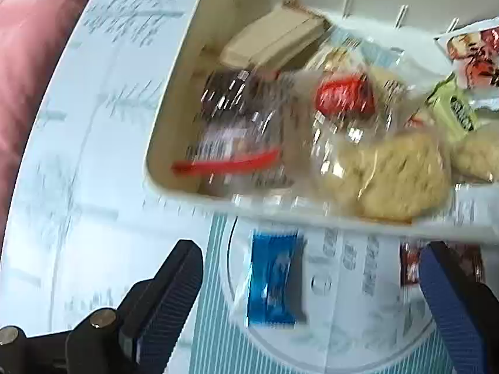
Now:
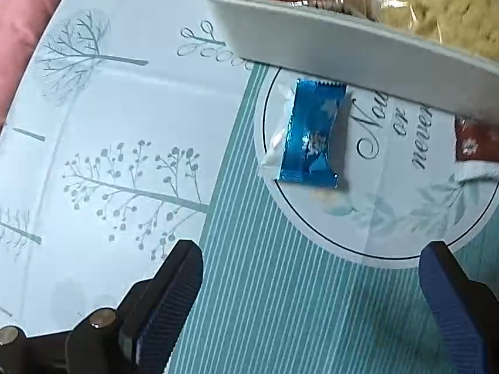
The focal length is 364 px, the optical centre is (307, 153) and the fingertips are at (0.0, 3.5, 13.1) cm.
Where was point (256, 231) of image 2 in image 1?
[234, 361]
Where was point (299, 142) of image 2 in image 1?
[259, 293]
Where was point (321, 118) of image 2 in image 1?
[276, 273]
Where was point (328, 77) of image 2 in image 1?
[280, 223]
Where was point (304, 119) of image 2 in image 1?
[262, 272]
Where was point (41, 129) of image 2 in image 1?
[36, 272]
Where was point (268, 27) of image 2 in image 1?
[218, 208]
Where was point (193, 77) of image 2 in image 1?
[161, 230]
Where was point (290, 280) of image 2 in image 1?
out of view
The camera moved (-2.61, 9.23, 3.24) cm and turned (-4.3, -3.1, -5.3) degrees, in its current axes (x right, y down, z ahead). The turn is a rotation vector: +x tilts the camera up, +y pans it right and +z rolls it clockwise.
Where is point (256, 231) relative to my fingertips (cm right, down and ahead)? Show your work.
Same point in image 1: (234, 361)
Lens distortion: too large to triangulate
Depth ≈ 24.5 cm
Right of the camera ≈ -3.5 cm
Down from the camera ≈ 5.4 cm
Offset = (right, down, depth) - fingertips = (-3.5, 5.4, 24.5) - (0.0, 3.5, 13.1) = (-3.5, 1.9, 11.4) cm
Is that point where the fingertips would close? no
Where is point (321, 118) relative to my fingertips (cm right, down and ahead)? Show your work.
Same point in image 1: (276, 273)
Lens distortion: small
Without the rotation = (276, 273) rotated by (4.3, 3.1, 5.3) degrees = (287, 241)
Disparity in y = 241 - 118 = 123 px
Pixels from centre = 241 - 153 = 88 px
Depth = (focal length × move down - pixels from centre × move ahead) / disparity = (364 × 9.23 - 88 × 3.24) / 123 = (3359.72 - 285.12) / 123 = 3074.6 / 123 = 25.0 cm
Right of the camera = (x - centre x) × depth / focal length = (321 - 307) × 25.0 / 364 = 1.0 cm
Down from the camera = (y - centre y) × depth / focal length = (118 - 153) × 25.0 / 364 = -2.4 cm
Offset = (right, down, depth) - fingertips = (1.0, -2.4, 25.0) - (0.0, 3.5, 13.1) = (1.0, -5.9, 11.9) cm
Is that point where the fingertips would close? no
